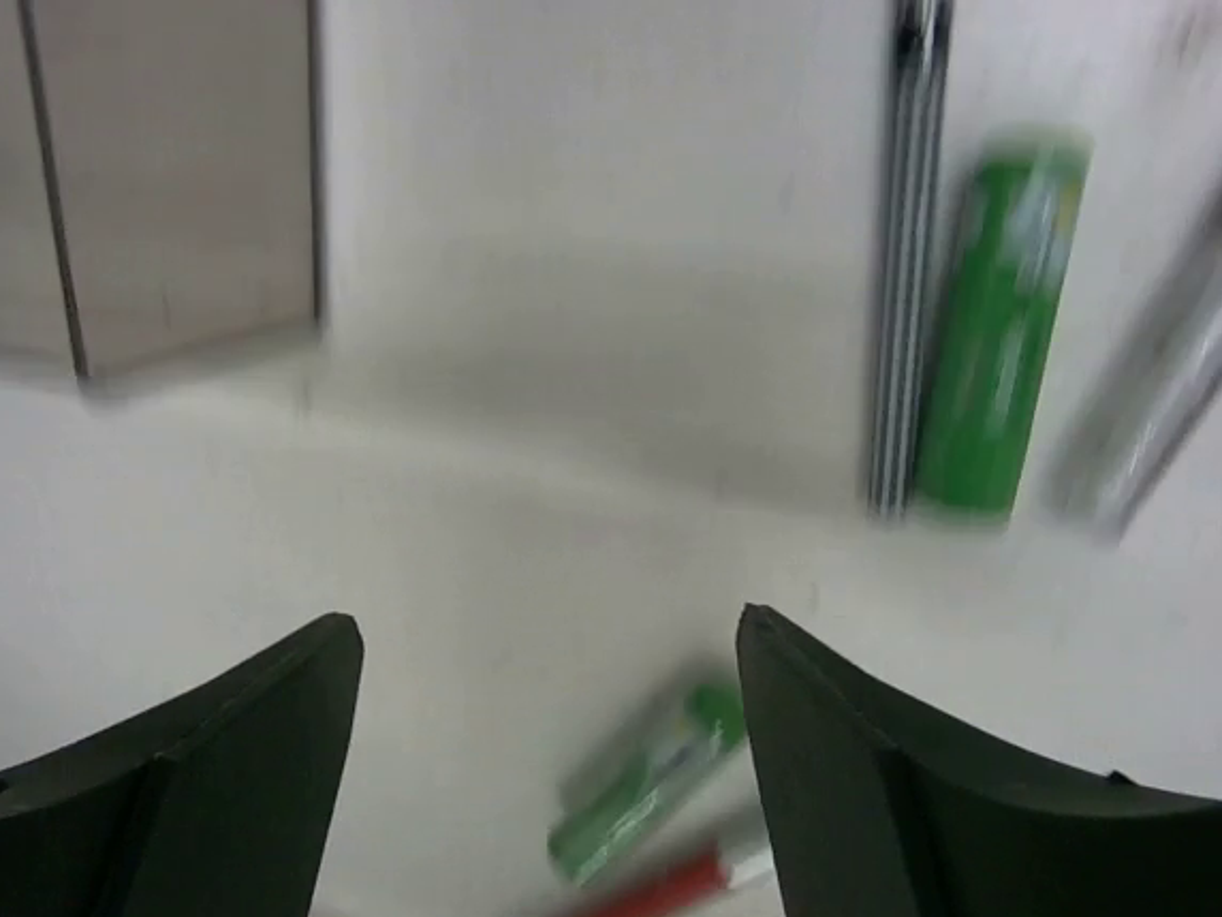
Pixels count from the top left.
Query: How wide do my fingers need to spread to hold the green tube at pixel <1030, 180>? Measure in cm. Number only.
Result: 1.8
